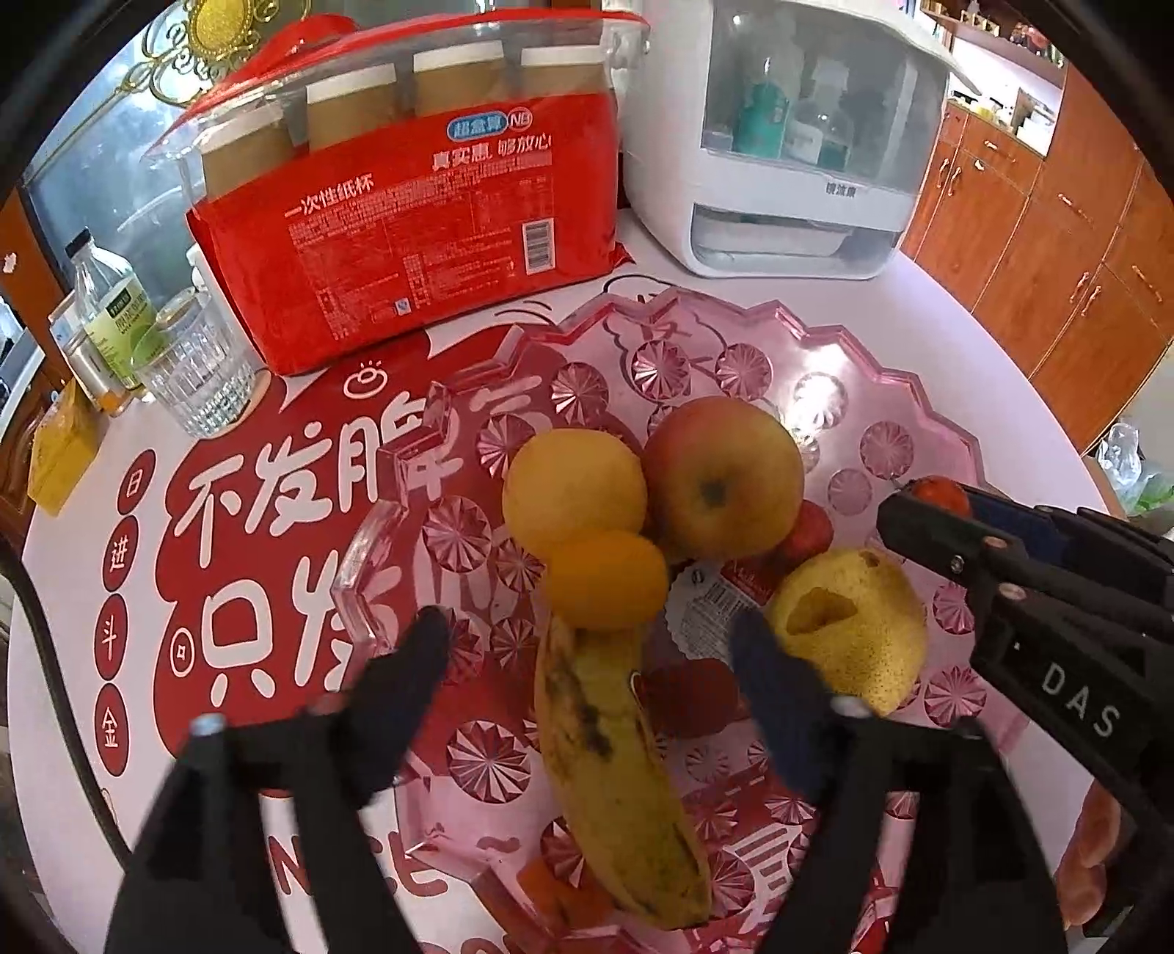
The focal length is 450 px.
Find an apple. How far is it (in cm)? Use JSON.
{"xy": [723, 468], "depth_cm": 15.8}
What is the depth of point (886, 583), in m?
0.130
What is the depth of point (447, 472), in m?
0.166
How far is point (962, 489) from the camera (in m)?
0.113
